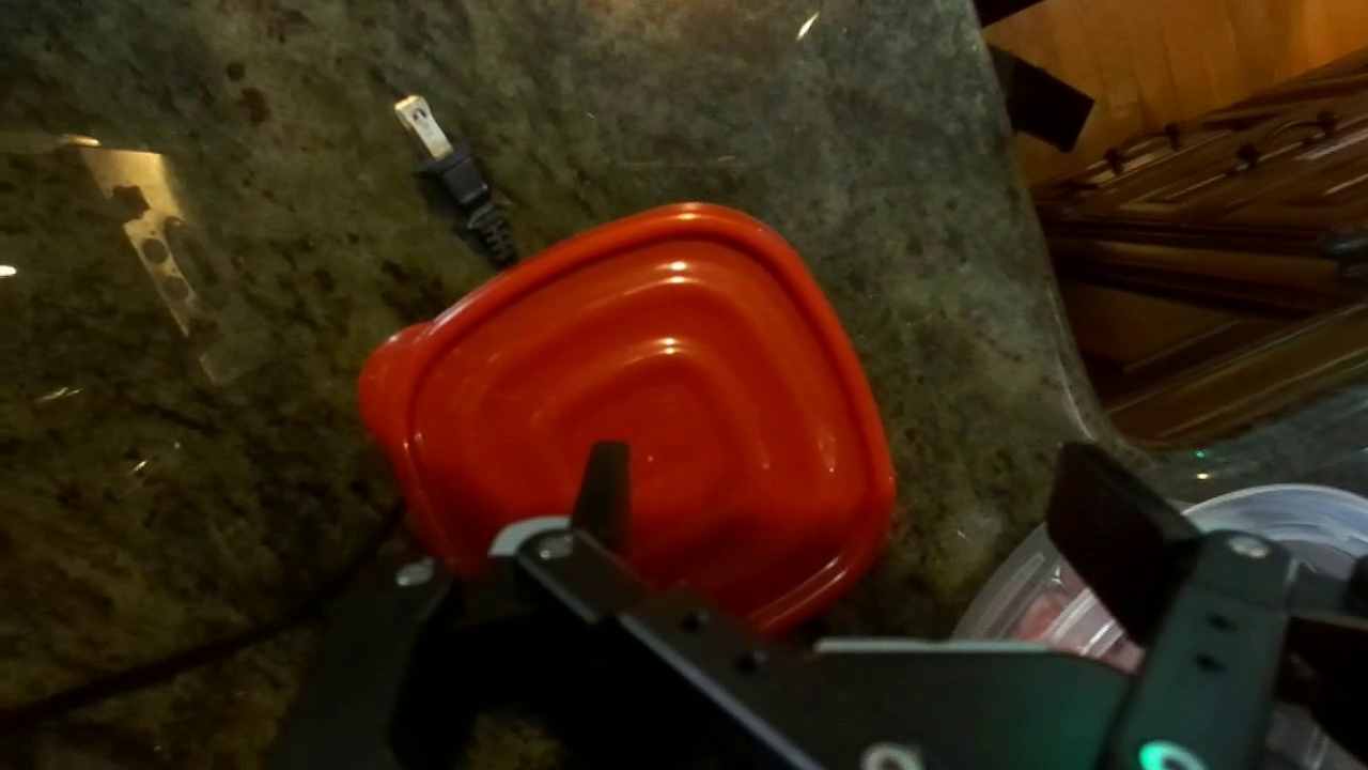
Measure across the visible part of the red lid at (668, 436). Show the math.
True span ≈ 15.9 cm
Edges: (422, 543), (855, 356)
Apparent span = √((855 - 422)² + (543 - 356)²) = 472 px
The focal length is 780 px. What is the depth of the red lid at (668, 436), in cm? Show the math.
Depth = focal length × true span / apparent span = 780 × 15.9 / 472 = 26.3 cm
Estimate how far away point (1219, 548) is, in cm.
11.5
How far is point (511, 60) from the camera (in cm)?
24.6
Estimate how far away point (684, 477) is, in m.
0.273
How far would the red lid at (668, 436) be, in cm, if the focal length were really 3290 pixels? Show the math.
Depth = focal length × true span / apparent span = 3290 × 15.9 / 472 = 110.8 cm
